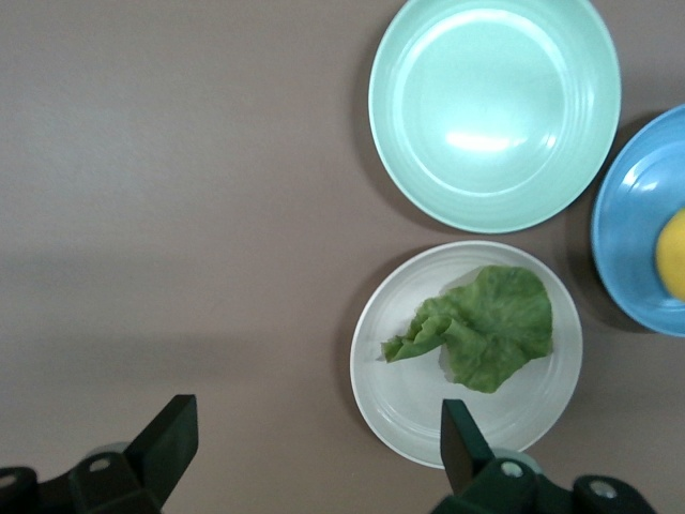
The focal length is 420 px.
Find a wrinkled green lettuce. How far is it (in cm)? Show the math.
Position in the image: (490, 321)
Endpoints: (445, 293), (504, 380)
Span in pixels = √((504 − 445)² + (380 − 293)²) = 105 px
Real span ≈ 9.3 cm
Distance from the camera = focal length × real span / span in pixels = 420 × 9.3 / 105 = 37.2 cm
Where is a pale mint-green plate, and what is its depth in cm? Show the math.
Position in the image: (496, 93)
Endpoints: (369, 116), (618, 116)
Span in pixels = 618 − 369 = 249 px
Real span ≈ 19.4 cm
Distance from the camera = focal length × real span / span in pixels = 420 × 19.4 / 249 = 32.7 cm
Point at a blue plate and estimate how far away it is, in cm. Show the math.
Position in the image: (640, 195)
Endpoints: (637, 133), (637, 321)
Span in pixels = 321 − 133 = 188 px
Real span ≈ 15.4 cm
Distance from the camera = focal length × real span / span in pixels = 420 × 15.4 / 188 = 34.4 cm
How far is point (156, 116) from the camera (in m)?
0.321
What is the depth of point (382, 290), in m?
0.330
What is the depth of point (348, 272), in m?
0.351
